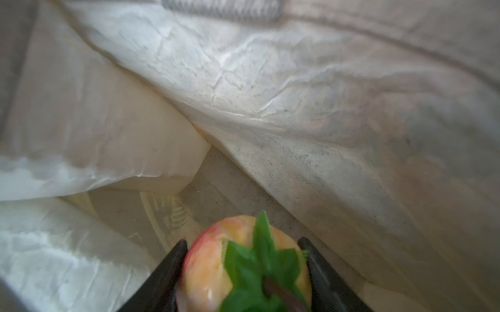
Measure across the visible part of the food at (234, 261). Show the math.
True size ≈ 5.0 cm
Endpoints: (184, 261), (305, 261)
Size in the image = 305 - 184 = 121 px
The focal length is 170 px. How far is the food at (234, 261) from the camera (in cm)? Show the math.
Distance = focal length * true size / size in the image = 170 * 5.0 / 121 = 7.0 cm
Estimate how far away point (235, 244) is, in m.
0.066
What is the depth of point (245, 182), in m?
0.254
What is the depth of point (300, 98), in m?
0.073
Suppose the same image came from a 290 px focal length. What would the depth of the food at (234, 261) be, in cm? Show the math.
Distance = focal length * true size / size in the image = 290 * 5.0 / 121 = 12.0 cm
